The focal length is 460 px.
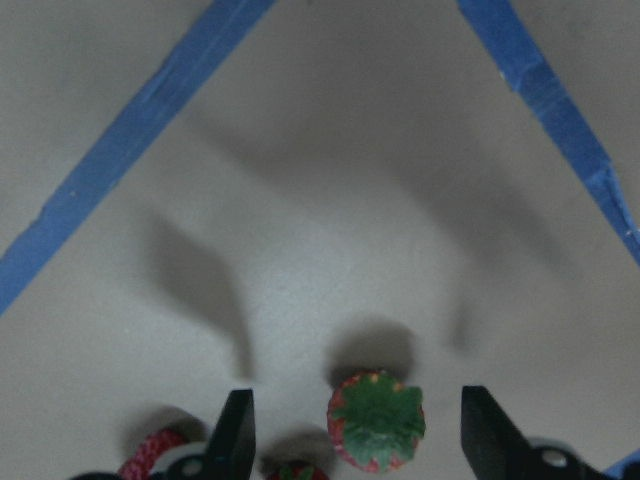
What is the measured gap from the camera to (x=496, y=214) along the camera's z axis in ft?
0.451

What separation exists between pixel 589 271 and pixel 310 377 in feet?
0.324

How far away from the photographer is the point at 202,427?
16.3cm

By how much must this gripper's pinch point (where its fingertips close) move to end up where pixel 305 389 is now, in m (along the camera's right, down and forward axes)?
(-0.018, -0.007, 0.000)

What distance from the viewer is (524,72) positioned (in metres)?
0.119

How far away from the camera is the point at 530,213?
0.139 meters

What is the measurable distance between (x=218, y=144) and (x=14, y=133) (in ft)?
0.158

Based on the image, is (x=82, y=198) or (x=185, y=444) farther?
(x=185, y=444)

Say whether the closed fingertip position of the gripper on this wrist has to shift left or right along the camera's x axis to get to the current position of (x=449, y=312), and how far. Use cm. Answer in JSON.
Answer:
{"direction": "right", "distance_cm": 3.0}

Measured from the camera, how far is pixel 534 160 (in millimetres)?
131

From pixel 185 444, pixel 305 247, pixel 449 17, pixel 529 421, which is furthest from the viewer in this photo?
pixel 529 421

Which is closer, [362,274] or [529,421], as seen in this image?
[362,274]

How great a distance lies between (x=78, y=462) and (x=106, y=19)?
5.77 inches

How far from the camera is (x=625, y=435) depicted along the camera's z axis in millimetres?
194

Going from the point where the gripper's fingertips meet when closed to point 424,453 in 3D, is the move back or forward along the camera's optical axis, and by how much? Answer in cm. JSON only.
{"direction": "forward", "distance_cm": 2.3}

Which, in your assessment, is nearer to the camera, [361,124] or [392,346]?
[361,124]

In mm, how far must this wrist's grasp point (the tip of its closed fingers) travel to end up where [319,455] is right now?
32

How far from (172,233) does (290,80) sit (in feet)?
0.171

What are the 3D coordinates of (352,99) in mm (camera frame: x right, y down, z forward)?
(8, -36, 117)

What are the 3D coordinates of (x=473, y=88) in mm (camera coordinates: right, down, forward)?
(39, -39, 120)

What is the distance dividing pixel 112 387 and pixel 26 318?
3.4cm

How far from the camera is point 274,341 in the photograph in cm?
14.9

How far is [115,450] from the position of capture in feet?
0.535

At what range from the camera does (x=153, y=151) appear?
0.385 feet

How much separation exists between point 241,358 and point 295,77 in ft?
0.291

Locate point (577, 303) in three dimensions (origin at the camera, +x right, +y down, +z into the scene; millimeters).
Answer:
(87, 21, 157)

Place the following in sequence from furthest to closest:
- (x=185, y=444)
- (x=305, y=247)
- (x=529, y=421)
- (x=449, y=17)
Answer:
(x=529, y=421), (x=185, y=444), (x=305, y=247), (x=449, y=17)
